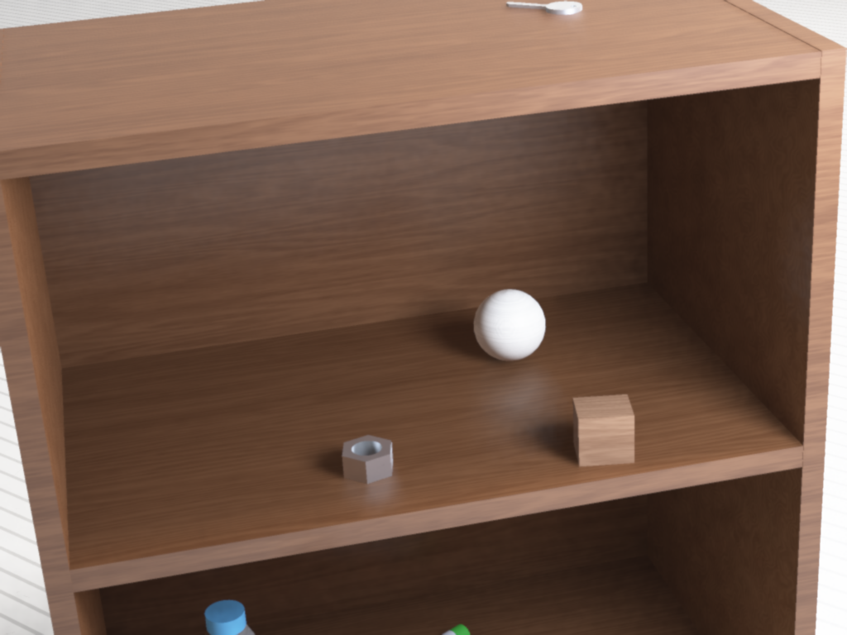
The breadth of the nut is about 3 centimetres.
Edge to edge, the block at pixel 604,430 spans 4 centimetres.
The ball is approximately 5 centimetres in width.
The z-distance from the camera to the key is 107 centimetres.
